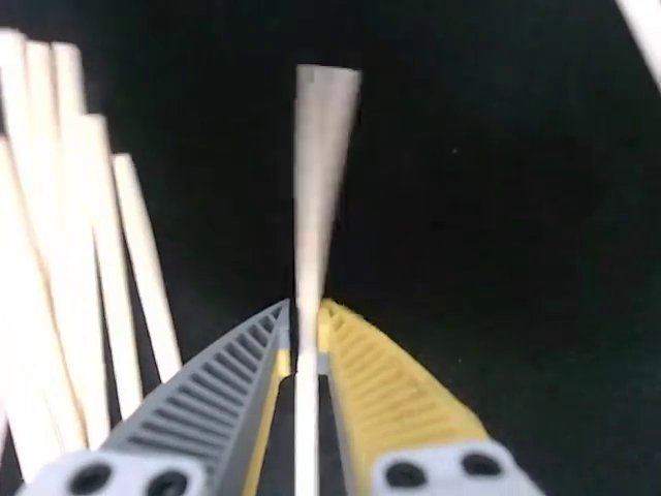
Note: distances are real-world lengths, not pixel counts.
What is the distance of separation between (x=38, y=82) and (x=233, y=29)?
46 mm

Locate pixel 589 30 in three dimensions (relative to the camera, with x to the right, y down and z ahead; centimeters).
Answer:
(5.5, -4.3, 9.5)

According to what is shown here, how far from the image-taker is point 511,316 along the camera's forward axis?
0.119 metres

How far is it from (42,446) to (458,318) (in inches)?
5.15

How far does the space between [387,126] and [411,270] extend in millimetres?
35

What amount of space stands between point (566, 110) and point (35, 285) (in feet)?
0.444

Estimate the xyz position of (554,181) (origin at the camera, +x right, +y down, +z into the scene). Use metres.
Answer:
(0.053, -0.014, 0.106)

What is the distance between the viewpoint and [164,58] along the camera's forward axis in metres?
0.102

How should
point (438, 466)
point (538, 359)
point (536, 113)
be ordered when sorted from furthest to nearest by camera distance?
point (538, 359) > point (536, 113) > point (438, 466)

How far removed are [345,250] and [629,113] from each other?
6.8cm

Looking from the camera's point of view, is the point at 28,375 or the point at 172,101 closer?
the point at 172,101

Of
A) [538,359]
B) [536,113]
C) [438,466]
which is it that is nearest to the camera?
[438,466]

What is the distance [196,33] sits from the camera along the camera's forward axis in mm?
100

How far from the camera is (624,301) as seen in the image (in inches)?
4.56

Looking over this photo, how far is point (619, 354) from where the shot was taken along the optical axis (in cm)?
12.1

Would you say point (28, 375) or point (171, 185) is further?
point (28, 375)

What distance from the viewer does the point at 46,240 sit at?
119mm

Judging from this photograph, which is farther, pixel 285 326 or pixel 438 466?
pixel 285 326

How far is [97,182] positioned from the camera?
0.113m

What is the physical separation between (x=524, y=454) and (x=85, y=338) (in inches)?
5.02

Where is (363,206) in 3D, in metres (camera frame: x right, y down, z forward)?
(0.010, -0.009, 0.111)

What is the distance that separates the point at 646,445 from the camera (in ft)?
0.431

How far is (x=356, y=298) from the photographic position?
0.119 metres
